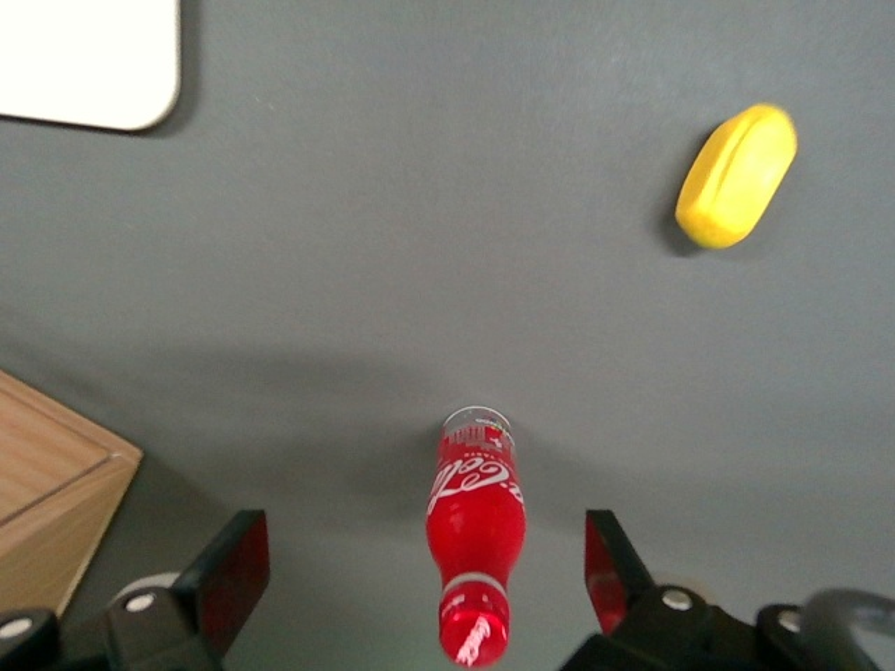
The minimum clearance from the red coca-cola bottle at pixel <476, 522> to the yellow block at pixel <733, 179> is 0.162 m.
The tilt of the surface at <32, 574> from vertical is 0 degrees.
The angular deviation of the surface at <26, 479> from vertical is 2 degrees.
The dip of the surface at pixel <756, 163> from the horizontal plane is 10 degrees.
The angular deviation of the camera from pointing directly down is 14 degrees.
